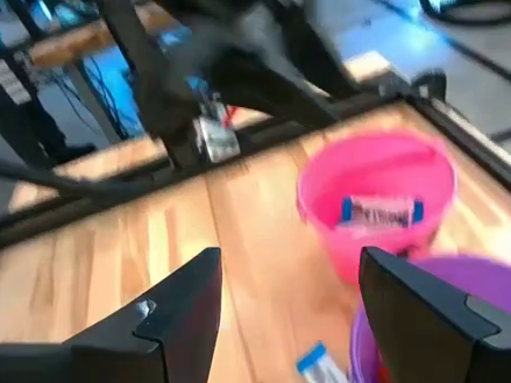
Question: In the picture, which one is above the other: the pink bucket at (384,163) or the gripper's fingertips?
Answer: the pink bucket at (384,163)

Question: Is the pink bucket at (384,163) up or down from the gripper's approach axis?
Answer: down

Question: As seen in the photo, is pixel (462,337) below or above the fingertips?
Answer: below

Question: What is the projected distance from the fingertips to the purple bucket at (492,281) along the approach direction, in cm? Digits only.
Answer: 14.4

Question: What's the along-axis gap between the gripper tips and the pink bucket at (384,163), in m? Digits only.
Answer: 0.314

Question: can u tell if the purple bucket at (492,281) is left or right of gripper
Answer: right

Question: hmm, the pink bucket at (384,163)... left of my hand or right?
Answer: right

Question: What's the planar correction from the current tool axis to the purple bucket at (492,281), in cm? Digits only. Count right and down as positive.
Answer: 15.8, 9.5

